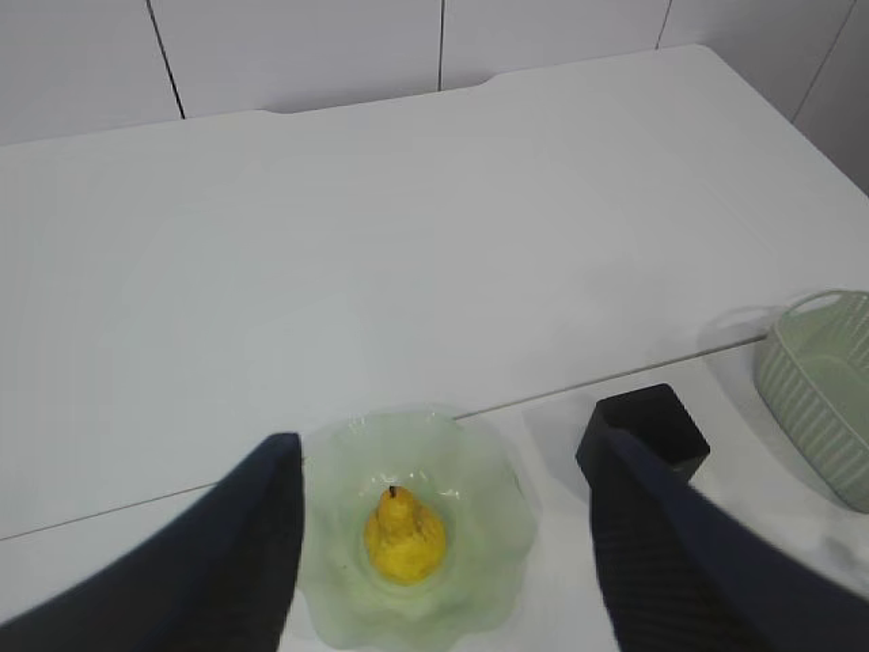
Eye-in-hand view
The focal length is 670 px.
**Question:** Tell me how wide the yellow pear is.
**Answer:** roughly 6.9 centimetres

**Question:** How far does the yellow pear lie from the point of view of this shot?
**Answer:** Close to 55.5 centimetres.

